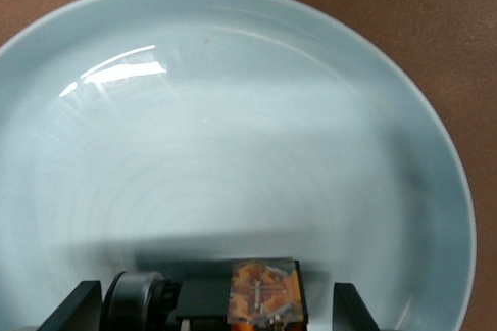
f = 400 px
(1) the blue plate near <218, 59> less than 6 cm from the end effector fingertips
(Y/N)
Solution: N.
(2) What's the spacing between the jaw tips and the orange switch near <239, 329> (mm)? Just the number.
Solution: 45
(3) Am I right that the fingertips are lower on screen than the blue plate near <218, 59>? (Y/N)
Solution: Y.
